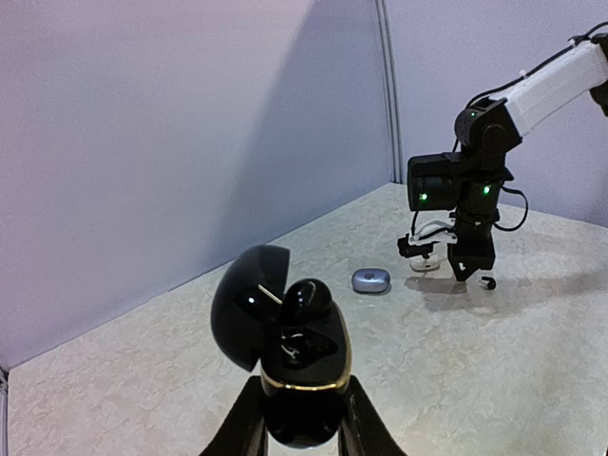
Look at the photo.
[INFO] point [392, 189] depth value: 94 cm
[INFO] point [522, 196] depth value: 69 cm
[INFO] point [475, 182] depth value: 36 cm
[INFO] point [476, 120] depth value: 32 cm
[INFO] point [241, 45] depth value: 60 cm
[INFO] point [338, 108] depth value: 82 cm
